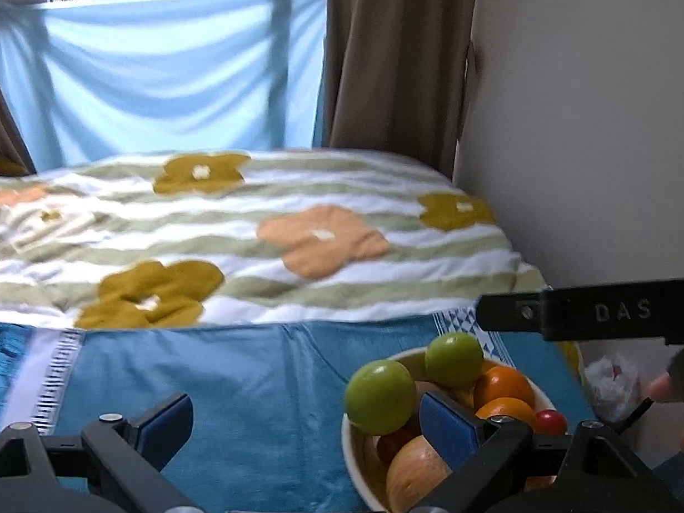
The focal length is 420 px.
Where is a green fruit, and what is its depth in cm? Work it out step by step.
Position in the image: (379, 394)
Edge pixels: (380, 360), (380, 435)
Size in pixels = 435 − 360 = 75 px
Physical size ≈ 5.6 cm
Distance from the camera = focal length × physical size / size in pixels = 420 × 5.6 / 75 = 31.4 cm
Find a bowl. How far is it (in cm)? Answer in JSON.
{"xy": [367, 472], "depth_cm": 28.9}
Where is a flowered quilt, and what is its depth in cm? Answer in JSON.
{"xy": [148, 241], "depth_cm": 89.8}
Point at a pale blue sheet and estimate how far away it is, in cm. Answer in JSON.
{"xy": [209, 68], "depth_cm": 134.2}
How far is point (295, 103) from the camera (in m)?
1.50
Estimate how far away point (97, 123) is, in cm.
136.8
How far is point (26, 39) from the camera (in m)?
1.07
